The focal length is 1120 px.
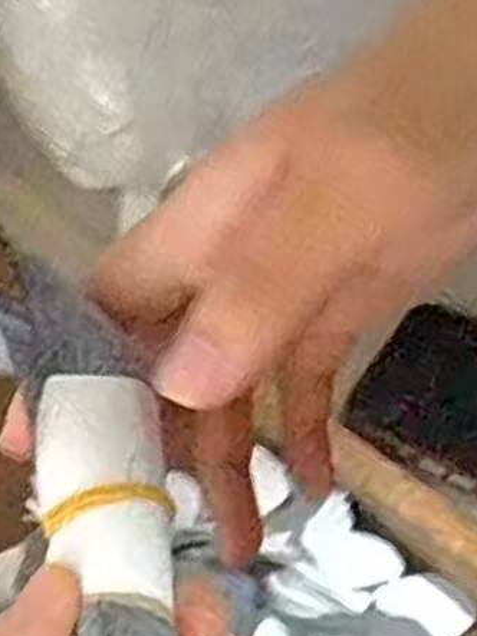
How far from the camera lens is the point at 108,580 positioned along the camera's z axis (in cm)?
21.9

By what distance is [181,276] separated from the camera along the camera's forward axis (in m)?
0.269

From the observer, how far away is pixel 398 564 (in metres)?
0.444

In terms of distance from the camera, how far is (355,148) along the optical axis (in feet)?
0.756

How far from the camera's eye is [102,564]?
0.221m

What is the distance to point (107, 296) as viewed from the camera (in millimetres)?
274

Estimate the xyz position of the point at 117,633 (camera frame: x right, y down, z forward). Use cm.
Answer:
(-2.3, 6.1, 21.2)

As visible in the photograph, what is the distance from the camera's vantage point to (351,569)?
0.439 m

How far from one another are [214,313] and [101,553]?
54mm

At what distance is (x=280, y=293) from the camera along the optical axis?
0.752 feet

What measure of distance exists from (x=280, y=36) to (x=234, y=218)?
8.80 inches

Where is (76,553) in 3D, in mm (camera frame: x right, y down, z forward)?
(-33, 48, 224)

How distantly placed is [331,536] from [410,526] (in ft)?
0.106

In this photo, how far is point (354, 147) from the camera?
231 mm

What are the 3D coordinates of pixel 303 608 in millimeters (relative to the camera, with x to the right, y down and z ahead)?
(24, 108, 409)
